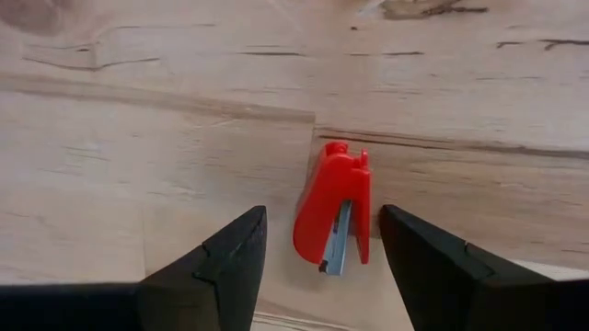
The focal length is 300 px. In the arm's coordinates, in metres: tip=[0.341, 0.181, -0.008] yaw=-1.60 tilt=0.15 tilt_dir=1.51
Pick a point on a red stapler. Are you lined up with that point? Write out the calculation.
Red stapler: at (335, 207)
Where the gripper would land: (329, 217)
Offset right in the picture ≈ 0.003 m
Offset up in the picture ≈ 0.007 m
Picture right, in the arm's axes = (cos(yaw), sin(yaw)) = (cos(-1.60), sin(-1.60)) = (-0.029, -1.000)
Picture up, in the arm's axes = (-sin(yaw), cos(yaw)) = (1.000, -0.029)
Move = offset right · picture right + offset up · picture up = 0.003 · (-0.029, -1.000) + 0.007 · (1.000, -0.029) = (0.007, -0.003) m
Target = tip + move = (0.341, 0.181) + (0.007, -0.003) = (0.348, 0.178) m
Length of the move = √(0.007² + (-0.003)²) = 0.008 m
Lined up (within 0.02 m)? 0.008 < 0.02, so yes
